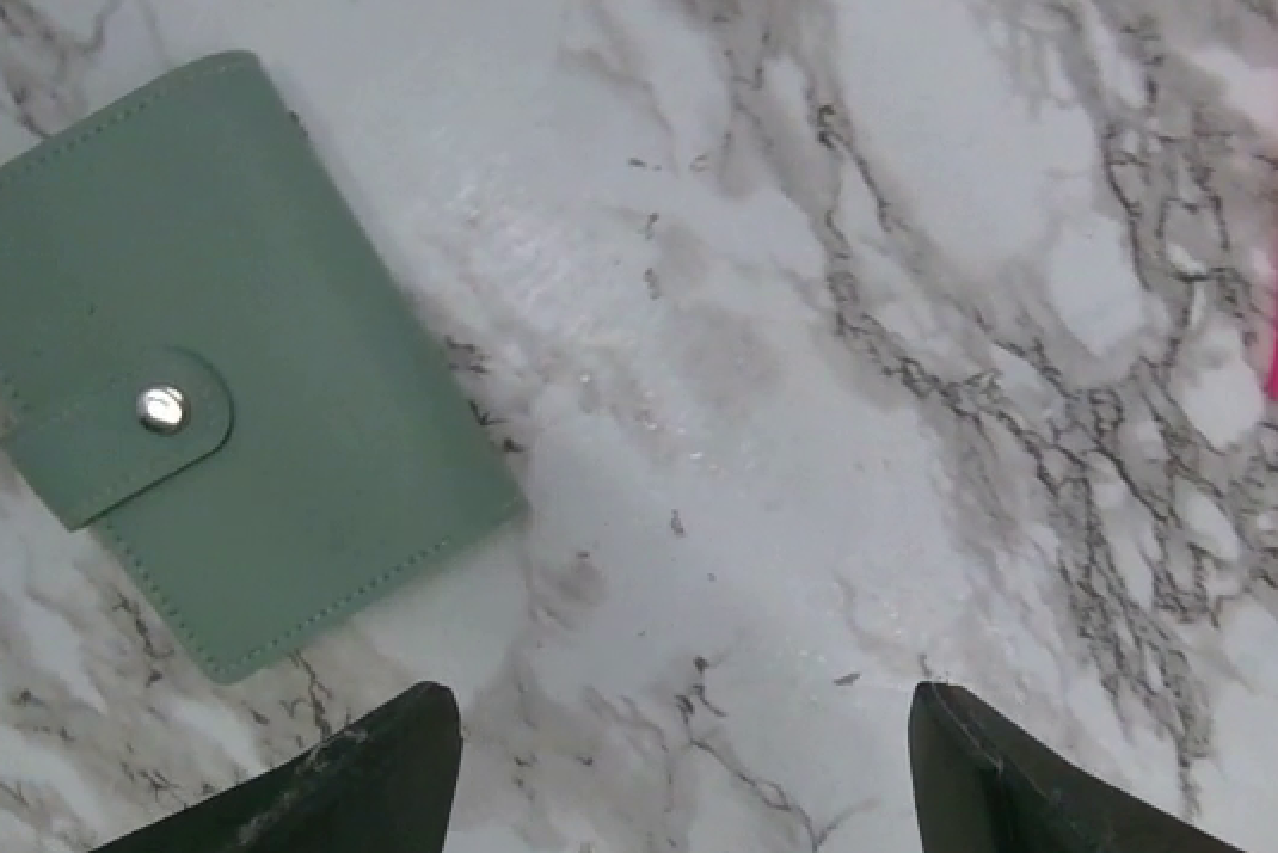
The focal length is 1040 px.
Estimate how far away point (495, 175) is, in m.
0.221
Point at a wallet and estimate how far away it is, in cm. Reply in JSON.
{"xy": [149, 271], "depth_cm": 19.6}
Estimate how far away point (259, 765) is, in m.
0.229
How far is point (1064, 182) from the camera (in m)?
0.243
